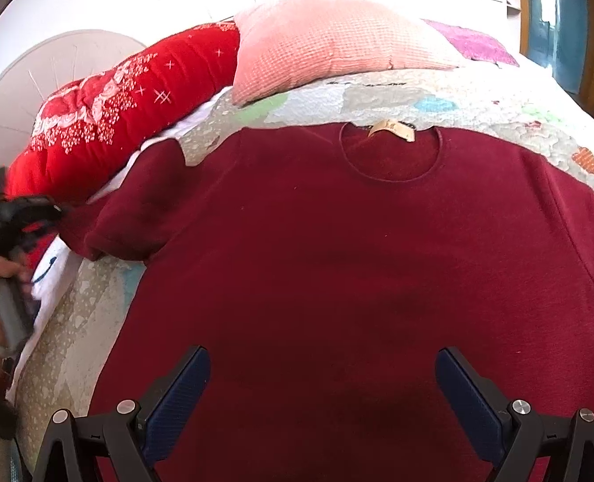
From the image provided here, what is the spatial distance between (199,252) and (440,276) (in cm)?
17.4

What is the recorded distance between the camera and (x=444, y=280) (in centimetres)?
14.1

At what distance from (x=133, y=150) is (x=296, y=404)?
0.53m

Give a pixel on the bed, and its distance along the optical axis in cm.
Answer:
[515, 104], 26.5 cm

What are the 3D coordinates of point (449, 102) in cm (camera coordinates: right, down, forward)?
(19.3, -18.9, 28.6)

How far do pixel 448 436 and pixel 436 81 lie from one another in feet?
1.51

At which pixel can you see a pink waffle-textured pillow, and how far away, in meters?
(329, 42), 0.356 meters

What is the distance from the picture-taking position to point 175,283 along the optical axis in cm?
19.4

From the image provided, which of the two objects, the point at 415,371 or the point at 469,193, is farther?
the point at 469,193

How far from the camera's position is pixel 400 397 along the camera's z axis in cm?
10.7

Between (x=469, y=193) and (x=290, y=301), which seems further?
(x=469, y=193)

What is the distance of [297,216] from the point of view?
0.677 ft

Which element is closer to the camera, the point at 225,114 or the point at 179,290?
the point at 179,290

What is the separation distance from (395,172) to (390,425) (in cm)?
18.8

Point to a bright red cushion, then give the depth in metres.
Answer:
[130,95], 0.392 metres

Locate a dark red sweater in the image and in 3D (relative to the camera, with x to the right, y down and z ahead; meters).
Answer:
[338,245], at (0.027, 0.003, 0.178)

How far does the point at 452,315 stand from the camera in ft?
0.41

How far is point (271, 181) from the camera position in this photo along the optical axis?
0.24 metres

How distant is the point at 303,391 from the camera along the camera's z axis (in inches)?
4.80

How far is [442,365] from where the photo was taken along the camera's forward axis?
9.3cm

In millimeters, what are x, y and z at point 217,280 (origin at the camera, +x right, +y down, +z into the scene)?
(-55, 26, 185)

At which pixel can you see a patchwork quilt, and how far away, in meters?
(471, 108), 0.268 meters
